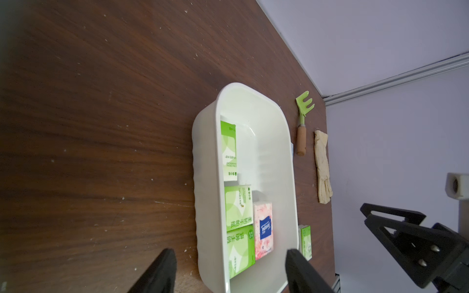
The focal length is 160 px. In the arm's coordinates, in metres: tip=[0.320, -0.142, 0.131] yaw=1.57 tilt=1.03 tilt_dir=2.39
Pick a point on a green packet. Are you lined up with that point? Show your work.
Green packet: at (240, 239)
Spot straight below the gripper: (152, 225)
Error right in the image: about 0.099 m
Error up in the image: about -0.025 m
Image right, in the arm's axes = (cos(yaw), sin(yaw)) = (cos(1.57), sin(1.57)) = (0.001, 1.000)
Image up, in the arm's axes = (-sin(yaw), cos(yaw)) = (-1.000, 0.001)
Move = error right * image right + error up * image up = 0.099 * (0.001, 1.000) + (-0.025) * (-1.000, 0.001) = (0.025, 0.099) m
Target = tip + move = (0.320, -0.142) + (0.025, 0.099) = (0.345, -0.043) m
Length of the move = sqrt(0.025^2 + 0.099^2) = 0.102 m
Lined up (within 0.02 m)? 0.102 >= 0.02, so no
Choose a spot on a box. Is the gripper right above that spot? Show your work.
Box: at (228, 128)
Spot straight below the gripper: (152, 225)
Error right in the image: about 0.073 m
Error up in the image: about 0.108 m
Image right, in the arm's axes = (cos(yaw), sin(yaw)) = (cos(1.57), sin(1.57)) = (0.001, 1.000)
Image up, in the arm's axes = (-sin(yaw), cos(yaw)) = (-1.000, 0.001)
Move = error right * image right + error up * image up = 0.073 * (0.001, 1.000) + 0.108 * (-1.000, 0.001) = (-0.108, 0.073) m
Target = tip + move = (0.320, -0.142) + (-0.108, 0.073) = (0.212, -0.069) m
Length of the move = sqrt((-0.108)^2 + 0.073^2) = 0.130 m
Lined up (within 0.02 m)? 0.130 >= 0.02, so no
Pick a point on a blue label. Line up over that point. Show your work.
Blue label: at (266, 223)
Spot straight below the gripper: (152, 225)
Error right in the image: about 0.159 m
Error up in the image: about -0.013 m
Image right, in the arm's axes = (cos(yaw), sin(yaw)) = (cos(1.57), sin(1.57)) = (0.001, 1.000)
Image up, in the arm's axes = (-sin(yaw), cos(yaw)) = (-1.000, 0.001)
Move = error right * image right + error up * image up = 0.159 * (0.001, 1.000) + (-0.013) * (-1.000, 0.001) = (0.013, 0.159) m
Target = tip + move = (0.320, -0.142) + (0.013, 0.159) = (0.333, 0.017) m
Length of the move = sqrt(0.013^2 + 0.159^2) = 0.160 m
Lined up to begin with (within 0.02 m)? 0.160 >= 0.02, so no
